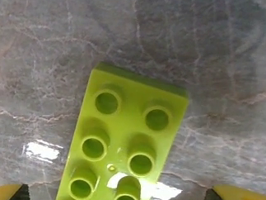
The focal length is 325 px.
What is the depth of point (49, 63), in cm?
11.3
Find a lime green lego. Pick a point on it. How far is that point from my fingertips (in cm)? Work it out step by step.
Where the fingertips would meet: at (117, 199), depth ≈ 9.4 cm
Lime green lego: at (118, 157), depth ≈ 10.7 cm
Forward = object depth - fingertip depth = 10.7 - 9.4 = 1.3 cm
Right of the fingertips ≈ 0.1 cm
Down from the fingertips ≈ -0.9 cm
Straight-line distance = sqrt(forward^2 + right^2 + down^2) = sqrt(1.3^2 + 0.1^2 + (-0.9)^2) = 1.6 cm
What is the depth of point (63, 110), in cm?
11.7
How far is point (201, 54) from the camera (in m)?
0.10
